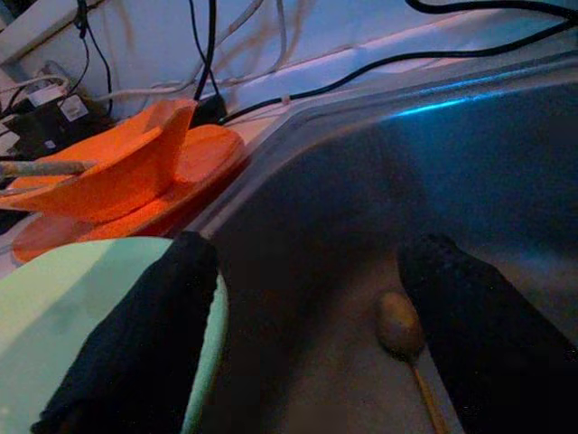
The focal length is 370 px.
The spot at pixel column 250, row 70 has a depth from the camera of 48 cm.
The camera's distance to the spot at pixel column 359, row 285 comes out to 37 cm.
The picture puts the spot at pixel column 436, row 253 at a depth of 9 cm.
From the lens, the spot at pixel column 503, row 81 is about 27 cm away.
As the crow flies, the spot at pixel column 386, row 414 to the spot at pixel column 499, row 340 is 26 cm.
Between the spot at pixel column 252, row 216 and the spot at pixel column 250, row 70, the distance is 27 cm.
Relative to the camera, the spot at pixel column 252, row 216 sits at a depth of 29 cm.
